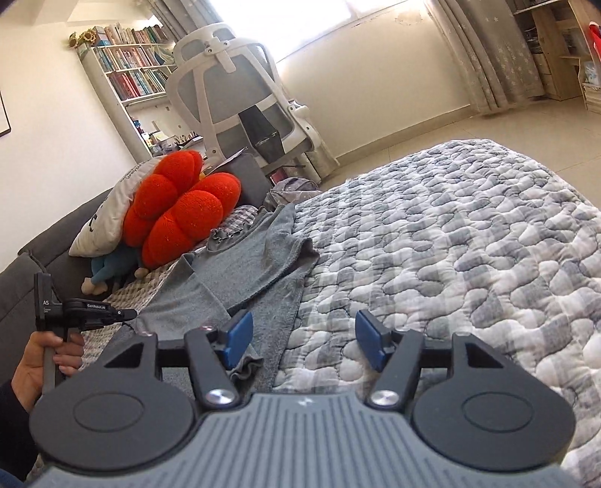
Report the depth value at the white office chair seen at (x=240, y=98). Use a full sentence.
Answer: The z-distance from the camera to the white office chair seen at (x=240, y=98) is 104.3 centimeters.
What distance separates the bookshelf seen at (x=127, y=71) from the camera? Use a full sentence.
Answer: In this image, the depth of the bookshelf seen at (x=127, y=71) is roughly 131.8 centimeters.
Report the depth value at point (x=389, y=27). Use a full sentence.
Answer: Point (x=389, y=27) sits 156.1 centimeters from the camera.
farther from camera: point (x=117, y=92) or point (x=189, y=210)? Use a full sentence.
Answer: Between point (x=117, y=92) and point (x=189, y=210), the one lying at greater depth is point (x=117, y=92).
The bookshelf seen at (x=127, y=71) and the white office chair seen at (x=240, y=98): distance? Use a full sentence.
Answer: As the crow flies, the bookshelf seen at (x=127, y=71) to the white office chair seen at (x=240, y=98) is 111.0 centimeters.
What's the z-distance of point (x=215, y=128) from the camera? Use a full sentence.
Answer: Relative to the camera, point (x=215, y=128) sits at a depth of 106.0 centimeters.
